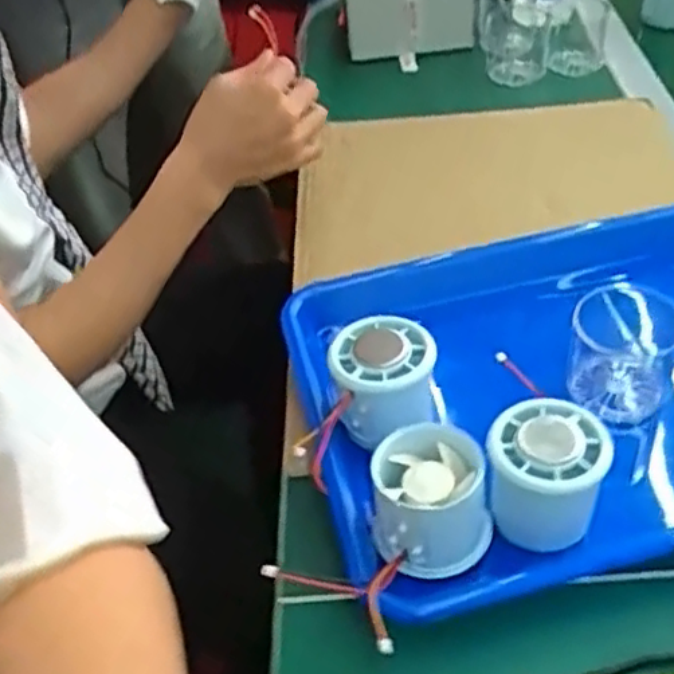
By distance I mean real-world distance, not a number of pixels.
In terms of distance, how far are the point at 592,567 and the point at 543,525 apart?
0.100 ft

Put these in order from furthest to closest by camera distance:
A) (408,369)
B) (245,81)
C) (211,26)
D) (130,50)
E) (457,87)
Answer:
(211,26), (130,50), (457,87), (245,81), (408,369)

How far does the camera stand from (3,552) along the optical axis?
1.047 ft

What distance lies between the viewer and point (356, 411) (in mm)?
451

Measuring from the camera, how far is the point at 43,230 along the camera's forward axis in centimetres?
66.7

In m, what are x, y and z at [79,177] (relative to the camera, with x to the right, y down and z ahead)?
(-0.363, -0.224, 1.231)

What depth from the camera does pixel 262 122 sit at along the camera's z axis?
602 millimetres

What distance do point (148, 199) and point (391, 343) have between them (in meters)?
0.23

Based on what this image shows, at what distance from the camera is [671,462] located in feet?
1.57

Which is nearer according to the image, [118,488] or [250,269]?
[118,488]

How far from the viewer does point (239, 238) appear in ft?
2.42

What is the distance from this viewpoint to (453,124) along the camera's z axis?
795 mm

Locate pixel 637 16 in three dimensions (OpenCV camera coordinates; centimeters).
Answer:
(30.2, -32.2, 85.3)

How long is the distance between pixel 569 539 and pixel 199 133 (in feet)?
1.25

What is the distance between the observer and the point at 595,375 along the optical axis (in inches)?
19.21

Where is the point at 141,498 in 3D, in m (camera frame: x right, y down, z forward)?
(-0.086, 0.072, 0.377)

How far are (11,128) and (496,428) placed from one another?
1.462ft

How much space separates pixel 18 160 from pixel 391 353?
0.37m

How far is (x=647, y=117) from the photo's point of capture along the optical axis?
70.9cm

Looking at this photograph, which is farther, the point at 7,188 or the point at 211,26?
the point at 211,26

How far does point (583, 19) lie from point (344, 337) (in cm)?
55.6

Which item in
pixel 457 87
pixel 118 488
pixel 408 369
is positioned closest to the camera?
pixel 118 488
